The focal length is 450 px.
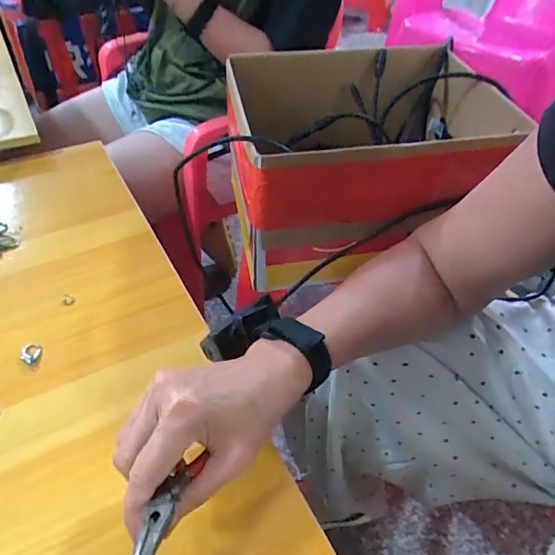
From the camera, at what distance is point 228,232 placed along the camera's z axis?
1.101 metres

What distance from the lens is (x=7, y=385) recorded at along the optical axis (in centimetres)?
38.2

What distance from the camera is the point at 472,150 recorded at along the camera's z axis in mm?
442

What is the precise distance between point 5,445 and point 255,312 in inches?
8.47

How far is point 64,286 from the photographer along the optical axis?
0.464 m

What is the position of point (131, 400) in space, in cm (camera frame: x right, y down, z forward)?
(-12.0, 10.0, 37.1)

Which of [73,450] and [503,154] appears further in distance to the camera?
[503,154]

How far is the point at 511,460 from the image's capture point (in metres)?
0.481

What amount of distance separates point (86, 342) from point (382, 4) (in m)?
2.713

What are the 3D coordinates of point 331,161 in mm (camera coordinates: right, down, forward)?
(48, -103, 403)

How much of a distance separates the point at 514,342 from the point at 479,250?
0.442 ft

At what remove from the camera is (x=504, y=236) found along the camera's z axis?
349 mm

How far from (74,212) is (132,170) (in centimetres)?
21.6

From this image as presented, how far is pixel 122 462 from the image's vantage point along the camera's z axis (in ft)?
0.878

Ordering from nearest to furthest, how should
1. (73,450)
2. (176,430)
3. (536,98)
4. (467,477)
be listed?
(176,430)
(73,450)
(467,477)
(536,98)

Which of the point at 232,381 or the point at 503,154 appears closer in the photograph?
the point at 232,381

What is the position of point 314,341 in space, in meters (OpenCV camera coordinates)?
(0.026, 0.045, 0.319)

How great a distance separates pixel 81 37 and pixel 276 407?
1.198 meters

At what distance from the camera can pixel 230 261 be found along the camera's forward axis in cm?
118.4

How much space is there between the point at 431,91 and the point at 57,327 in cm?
52.5

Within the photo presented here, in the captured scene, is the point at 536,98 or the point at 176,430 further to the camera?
the point at 536,98

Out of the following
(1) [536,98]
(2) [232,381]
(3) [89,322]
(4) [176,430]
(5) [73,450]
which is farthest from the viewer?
(1) [536,98]

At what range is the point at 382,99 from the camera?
23.32 inches
